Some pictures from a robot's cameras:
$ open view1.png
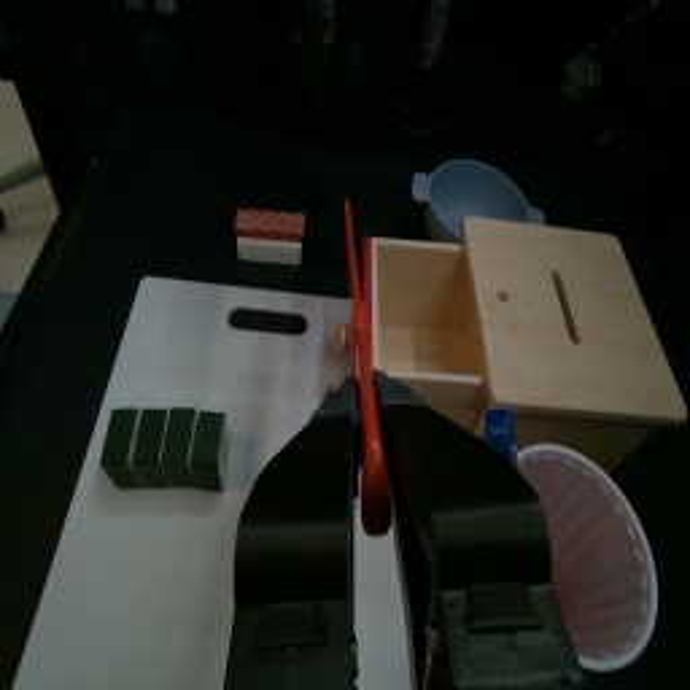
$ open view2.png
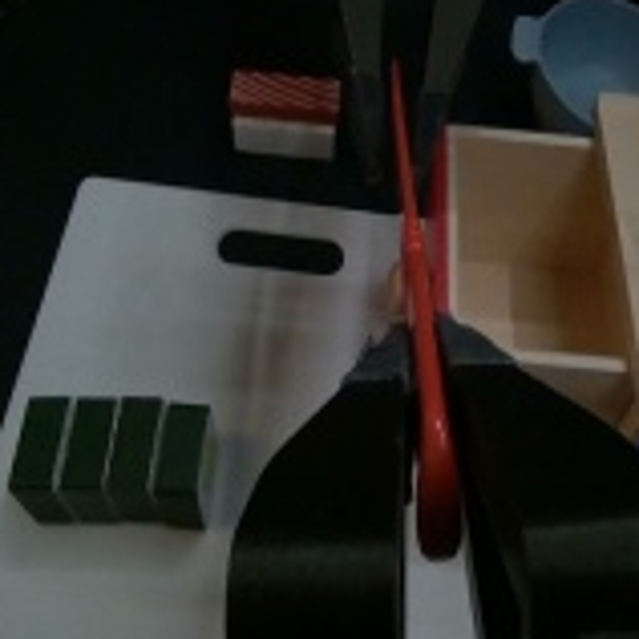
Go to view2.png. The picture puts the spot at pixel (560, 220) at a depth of 35.4 centimeters.
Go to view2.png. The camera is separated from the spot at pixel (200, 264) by 40.2 centimeters.
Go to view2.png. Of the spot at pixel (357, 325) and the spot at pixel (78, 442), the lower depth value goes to the spot at pixel (78, 442).
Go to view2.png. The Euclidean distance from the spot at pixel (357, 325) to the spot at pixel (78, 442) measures 15.8 centimeters.
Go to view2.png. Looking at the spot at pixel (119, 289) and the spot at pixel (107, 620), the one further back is the spot at pixel (119, 289).
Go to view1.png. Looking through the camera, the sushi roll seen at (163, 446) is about 31.6 centimeters away.
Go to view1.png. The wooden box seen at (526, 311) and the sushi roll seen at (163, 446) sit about 28.2 centimeters from each other.
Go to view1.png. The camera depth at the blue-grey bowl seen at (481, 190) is 50.6 centimeters.
